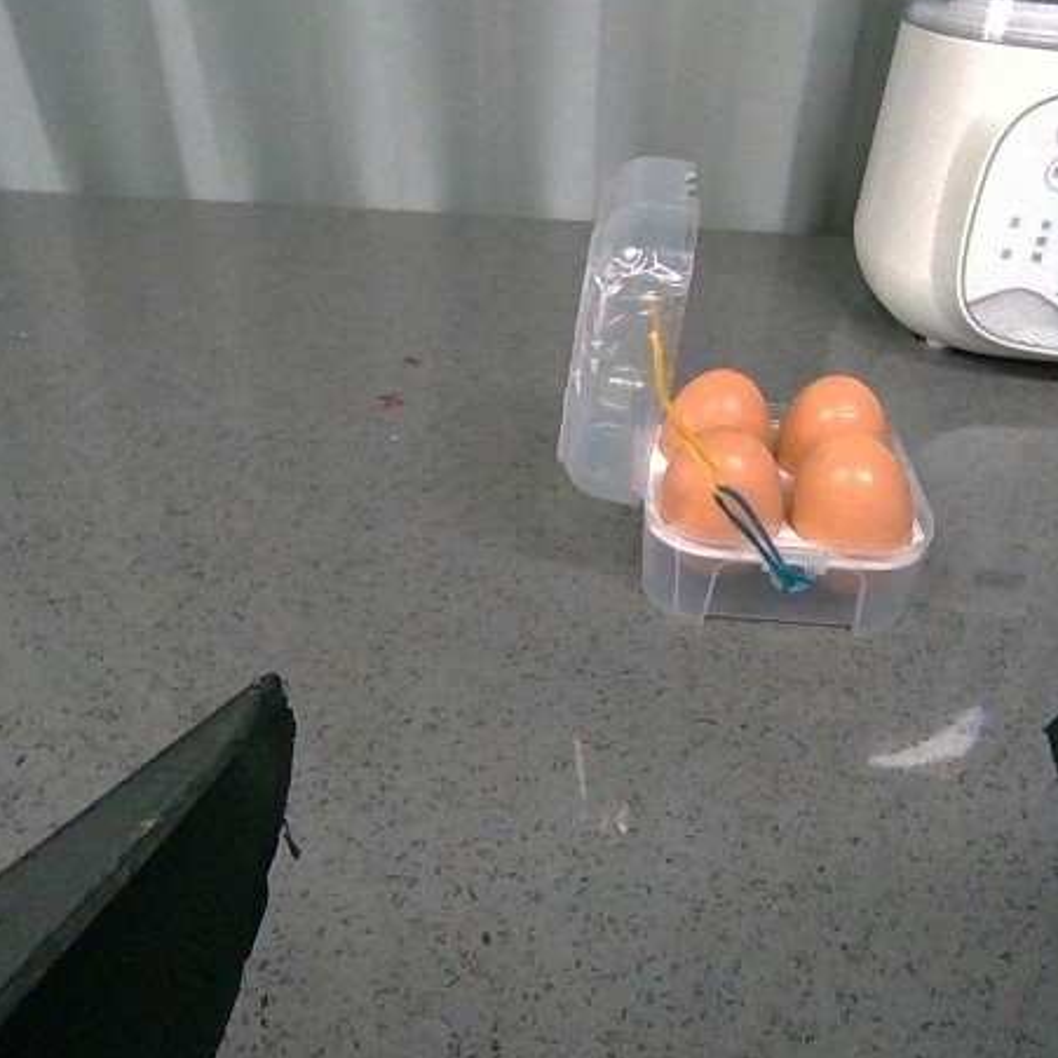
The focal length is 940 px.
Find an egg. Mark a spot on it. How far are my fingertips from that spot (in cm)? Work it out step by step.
Where the fingertips would meet: at (671, 711), depth ~ 10.2 cm
Egg: at (838, 404), depth ~ 34.7 cm
Forward = object depth - fingertip depth = 34.7 - 10.2 = 24.5 cm
Right of the fingertips ~ 8.4 cm
Down from the fingertips ~ -6.2 cm
Total distance = sqrt(forward**2 + right**2 + down**2) = sqrt(24.5**2 + 8.4**2 + (-6.2)**2) = 26.6 cm
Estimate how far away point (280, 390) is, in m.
0.466
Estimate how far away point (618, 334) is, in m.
0.277
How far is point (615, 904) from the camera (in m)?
0.234
